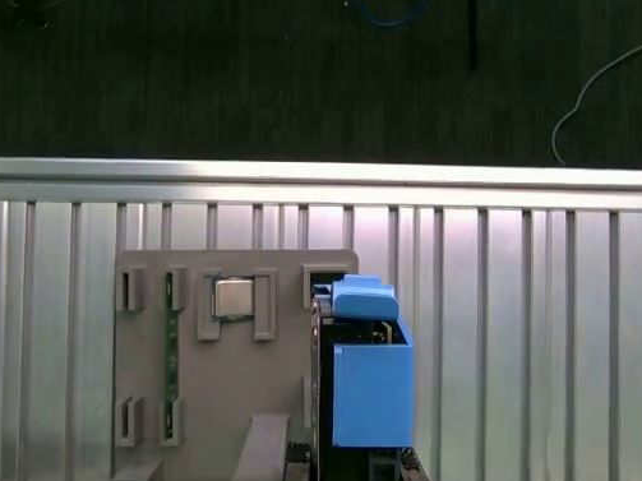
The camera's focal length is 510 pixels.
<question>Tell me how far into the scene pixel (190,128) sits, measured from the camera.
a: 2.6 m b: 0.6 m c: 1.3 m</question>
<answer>c</answer>
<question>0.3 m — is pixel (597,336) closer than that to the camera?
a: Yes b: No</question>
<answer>b</answer>
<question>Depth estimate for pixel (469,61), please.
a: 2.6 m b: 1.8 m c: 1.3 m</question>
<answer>c</answer>
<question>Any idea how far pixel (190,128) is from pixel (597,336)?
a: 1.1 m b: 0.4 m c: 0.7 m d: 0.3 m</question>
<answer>a</answer>
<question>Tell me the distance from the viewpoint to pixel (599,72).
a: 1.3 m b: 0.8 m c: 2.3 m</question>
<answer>a</answer>
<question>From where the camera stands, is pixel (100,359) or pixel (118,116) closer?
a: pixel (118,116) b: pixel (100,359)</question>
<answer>b</answer>
